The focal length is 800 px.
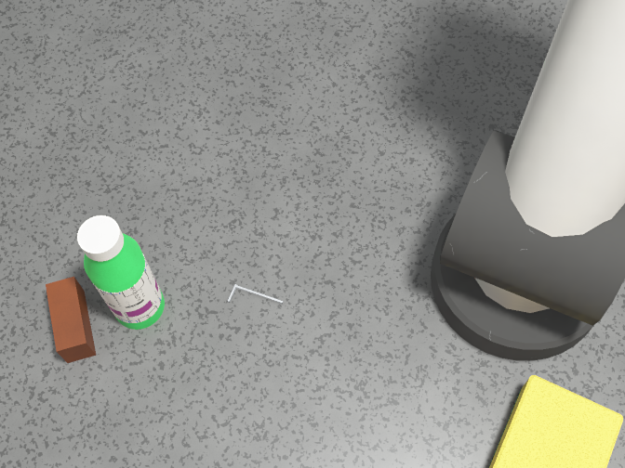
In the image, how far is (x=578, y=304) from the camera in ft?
1.805

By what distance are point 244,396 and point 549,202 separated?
0.282m

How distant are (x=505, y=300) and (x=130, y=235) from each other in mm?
326

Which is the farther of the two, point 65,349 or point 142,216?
point 142,216

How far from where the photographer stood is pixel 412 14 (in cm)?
81.3

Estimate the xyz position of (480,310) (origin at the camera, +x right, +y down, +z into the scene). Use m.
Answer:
(0.131, 0.060, 0.629)

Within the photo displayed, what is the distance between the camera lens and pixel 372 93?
0.770m

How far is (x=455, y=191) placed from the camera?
0.718 meters

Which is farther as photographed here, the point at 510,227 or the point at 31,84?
the point at 31,84

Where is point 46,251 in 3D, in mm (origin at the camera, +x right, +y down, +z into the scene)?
(-236, 15, 700)

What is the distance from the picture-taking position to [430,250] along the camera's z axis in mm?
692

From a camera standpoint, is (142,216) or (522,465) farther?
(142,216)

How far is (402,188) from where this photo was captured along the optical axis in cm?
72.1

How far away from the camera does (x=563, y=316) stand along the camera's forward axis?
0.625 m

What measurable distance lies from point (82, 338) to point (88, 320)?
3.6 cm

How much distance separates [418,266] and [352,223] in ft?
0.231

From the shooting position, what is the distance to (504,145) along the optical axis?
561 mm
